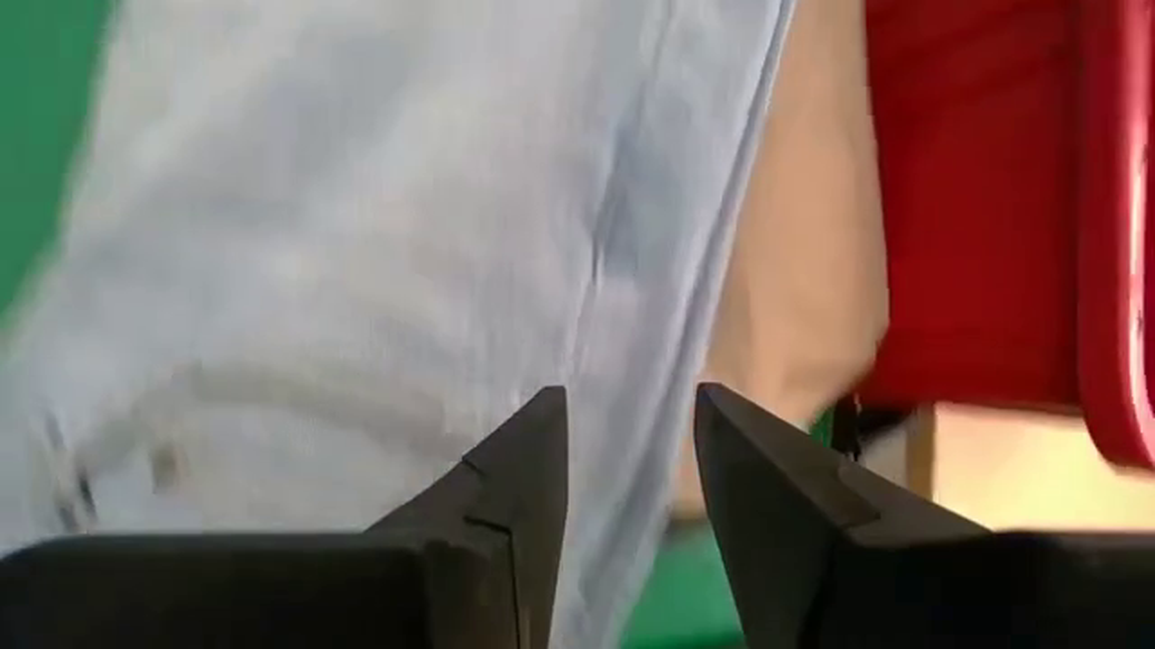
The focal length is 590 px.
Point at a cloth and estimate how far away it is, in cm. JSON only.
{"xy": [403, 206], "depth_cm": 20.9}
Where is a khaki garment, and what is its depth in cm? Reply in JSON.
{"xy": [800, 325], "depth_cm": 29.1}
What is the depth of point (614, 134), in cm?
24.5
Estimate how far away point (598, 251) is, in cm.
24.5
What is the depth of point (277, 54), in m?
0.194
